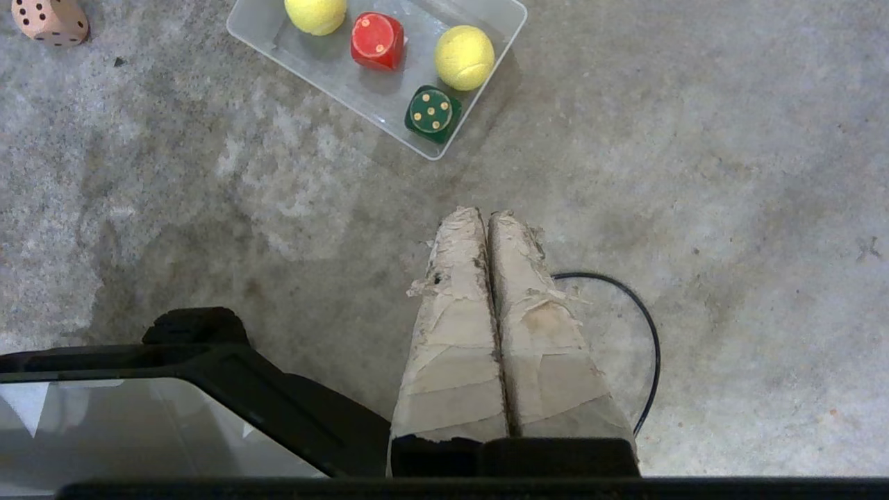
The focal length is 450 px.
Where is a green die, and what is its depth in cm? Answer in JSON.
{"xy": [433, 110], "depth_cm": 48.9}
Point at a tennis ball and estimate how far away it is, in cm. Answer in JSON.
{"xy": [464, 49], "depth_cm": 47.2}
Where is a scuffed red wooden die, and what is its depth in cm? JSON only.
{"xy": [57, 32], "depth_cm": 52.4}
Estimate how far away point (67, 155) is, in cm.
57.9
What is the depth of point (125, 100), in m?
0.566
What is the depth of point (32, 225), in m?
0.593
